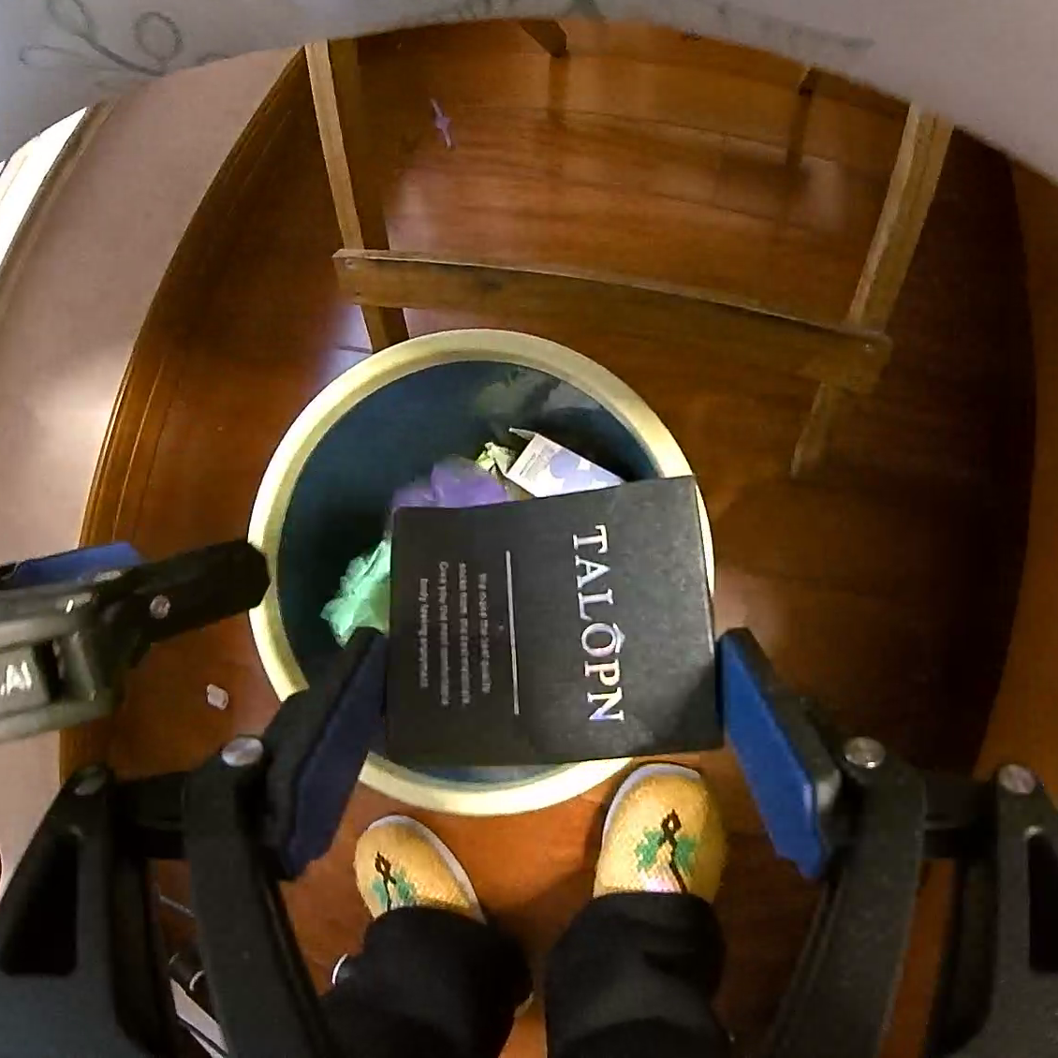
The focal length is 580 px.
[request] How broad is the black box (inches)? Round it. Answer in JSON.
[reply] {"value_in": 3}
